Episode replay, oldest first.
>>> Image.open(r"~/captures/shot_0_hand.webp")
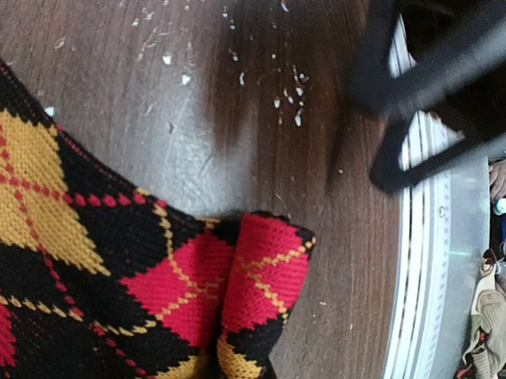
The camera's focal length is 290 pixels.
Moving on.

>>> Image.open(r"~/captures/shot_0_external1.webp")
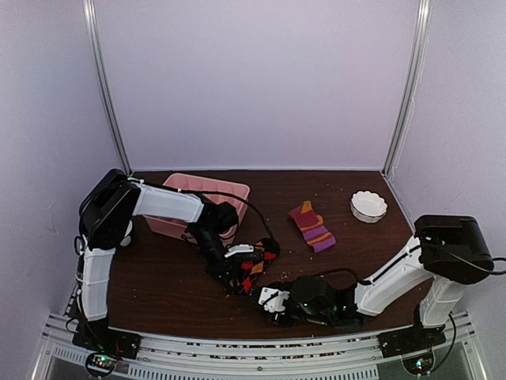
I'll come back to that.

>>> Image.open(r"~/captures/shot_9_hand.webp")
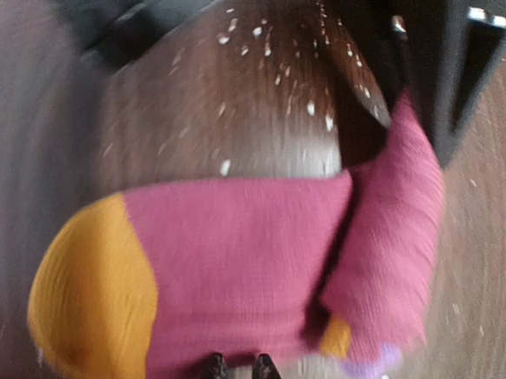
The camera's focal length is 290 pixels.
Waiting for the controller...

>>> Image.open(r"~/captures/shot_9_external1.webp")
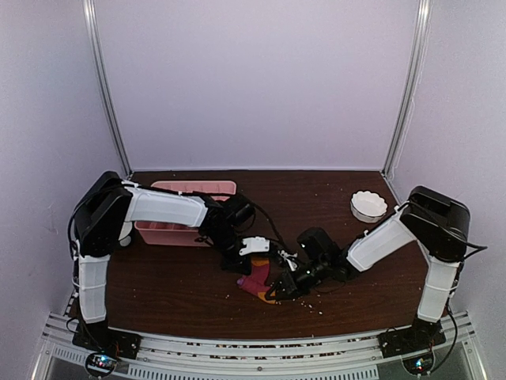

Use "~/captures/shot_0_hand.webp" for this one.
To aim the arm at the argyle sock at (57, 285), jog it two inches to the left and two inches up.
